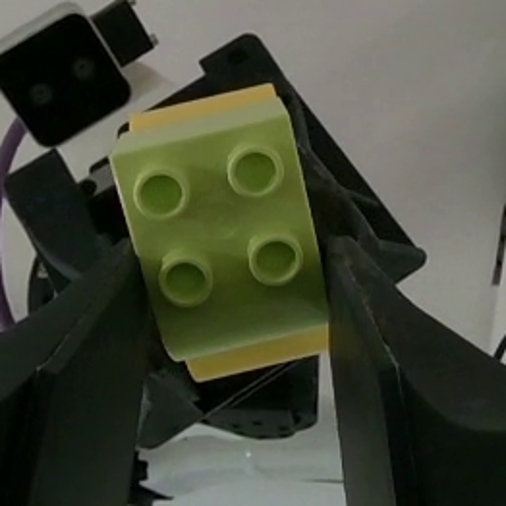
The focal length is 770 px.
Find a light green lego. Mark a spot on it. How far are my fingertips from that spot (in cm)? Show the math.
Where the fingertips would meet: at (241, 251), depth ≈ 14.9 cm
Light green lego: at (211, 186), depth ≈ 13.6 cm
Forward = object depth − fingertip depth = 13.6 − 14.9 = -1.3 cm
Right of the fingertips ≈ -0.5 cm
Down from the fingertips ≈ -1.3 cm
Distance = √(forward² + right² + down²) = √((-1.3)² + (-0.5)² + (-1.3)²) = 1.9 cm
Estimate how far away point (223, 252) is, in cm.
13.8
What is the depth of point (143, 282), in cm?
13.1
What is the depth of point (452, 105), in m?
0.762
